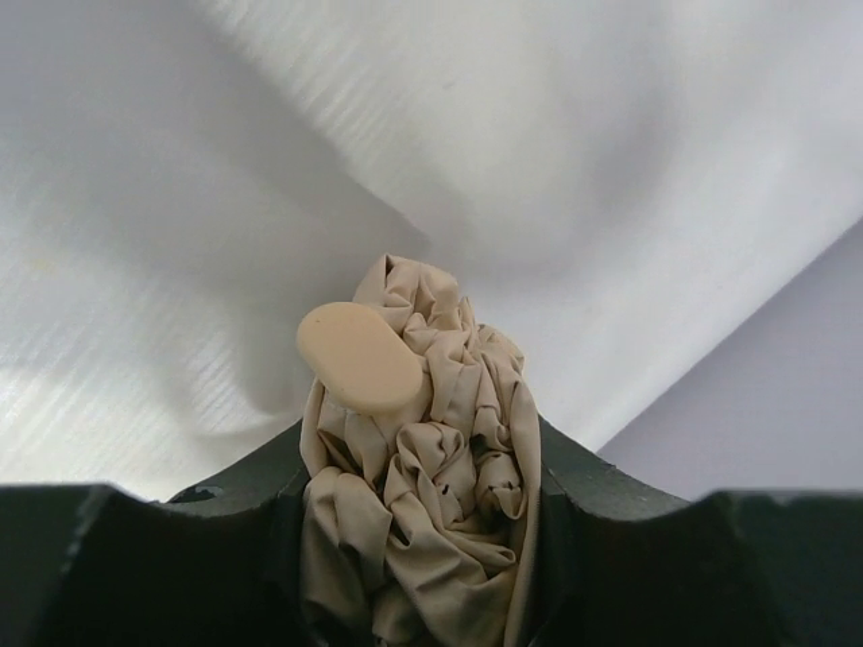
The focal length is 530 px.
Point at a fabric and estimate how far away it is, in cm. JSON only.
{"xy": [421, 525], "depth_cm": 8.2}
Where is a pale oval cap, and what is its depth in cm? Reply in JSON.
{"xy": [355, 353], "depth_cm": 8.9}
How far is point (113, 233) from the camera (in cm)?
12.1
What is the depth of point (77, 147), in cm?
10.4
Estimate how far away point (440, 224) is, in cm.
18.8
